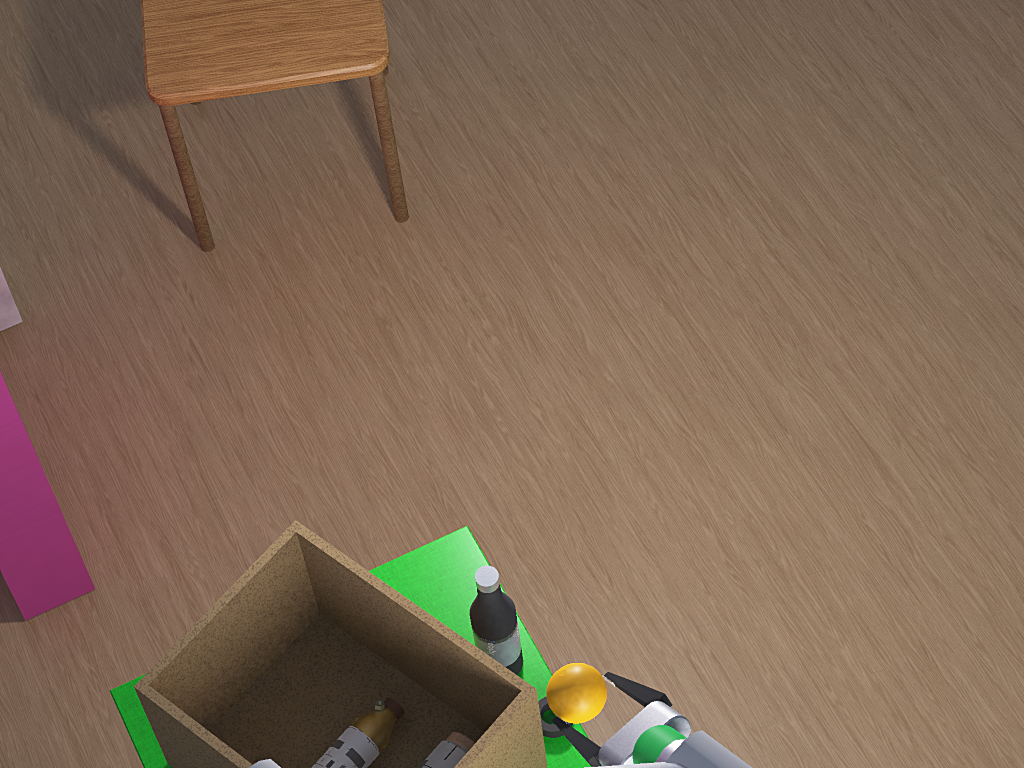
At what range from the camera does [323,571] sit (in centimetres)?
314.8

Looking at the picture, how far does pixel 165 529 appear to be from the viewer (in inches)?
170.88

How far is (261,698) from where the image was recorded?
3222 mm

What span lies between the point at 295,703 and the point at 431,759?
0.23 meters

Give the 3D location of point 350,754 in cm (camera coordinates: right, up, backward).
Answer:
(-20.7, -47.5, -311.0)

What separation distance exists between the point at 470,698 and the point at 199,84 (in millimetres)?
1607

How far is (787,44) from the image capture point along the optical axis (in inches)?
192.03

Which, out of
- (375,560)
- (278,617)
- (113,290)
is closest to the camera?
(278,617)

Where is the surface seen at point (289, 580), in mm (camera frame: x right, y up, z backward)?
(-290, -256, -3164)

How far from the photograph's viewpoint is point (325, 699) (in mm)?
3214

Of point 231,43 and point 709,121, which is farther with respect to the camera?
point 709,121

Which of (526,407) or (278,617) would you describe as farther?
(526,407)

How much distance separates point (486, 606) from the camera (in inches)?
121.00

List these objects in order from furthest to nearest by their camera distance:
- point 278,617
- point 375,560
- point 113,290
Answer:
1. point 113,290
2. point 375,560
3. point 278,617

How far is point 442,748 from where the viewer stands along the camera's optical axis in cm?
309.0

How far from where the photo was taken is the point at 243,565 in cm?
428.6

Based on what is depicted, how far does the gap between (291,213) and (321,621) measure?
1596 mm

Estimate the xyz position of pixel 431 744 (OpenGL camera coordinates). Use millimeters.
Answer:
(-105, -471, -3166)

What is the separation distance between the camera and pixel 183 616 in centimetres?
423.7

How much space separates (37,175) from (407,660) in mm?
1998

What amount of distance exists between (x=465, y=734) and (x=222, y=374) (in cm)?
151.1

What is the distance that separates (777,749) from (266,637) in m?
1.15

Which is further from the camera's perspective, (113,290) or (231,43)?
(113,290)
